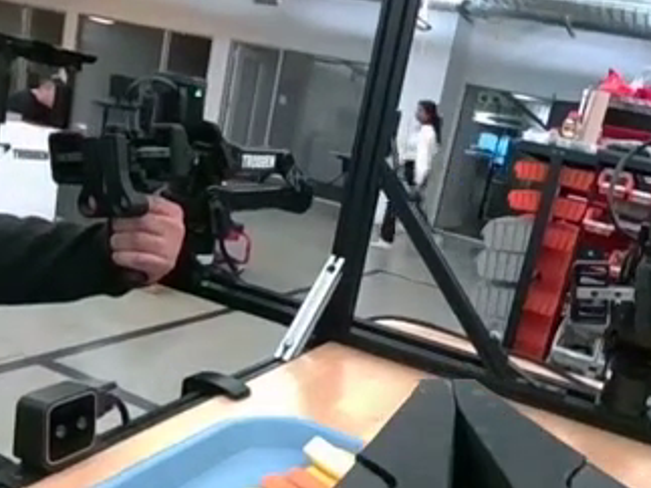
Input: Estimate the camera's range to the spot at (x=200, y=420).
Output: 20.5 in
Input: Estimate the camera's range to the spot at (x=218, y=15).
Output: 187.3 in
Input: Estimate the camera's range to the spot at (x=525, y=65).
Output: 175.6 in
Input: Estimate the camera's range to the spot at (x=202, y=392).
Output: 22.6 in
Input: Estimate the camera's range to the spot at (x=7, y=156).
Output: 123.6 in
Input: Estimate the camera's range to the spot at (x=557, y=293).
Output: 88.9 in
